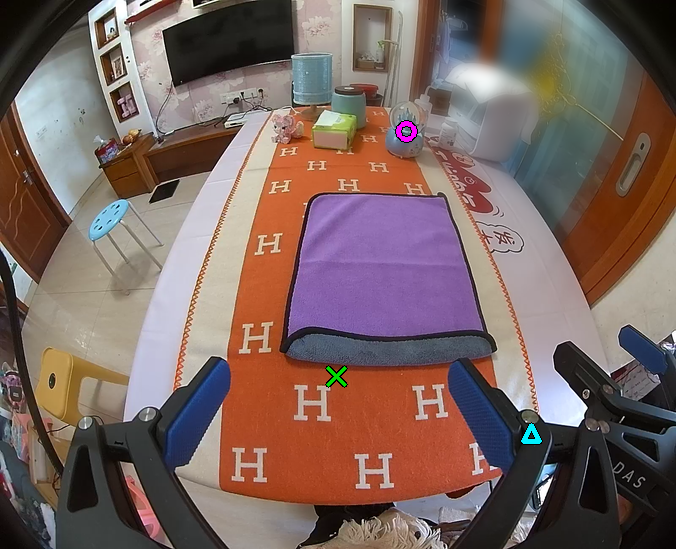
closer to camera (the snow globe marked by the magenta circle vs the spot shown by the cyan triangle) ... The spot shown by the cyan triangle.
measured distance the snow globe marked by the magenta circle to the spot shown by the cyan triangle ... 601 mm.
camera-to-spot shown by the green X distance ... 281 mm.
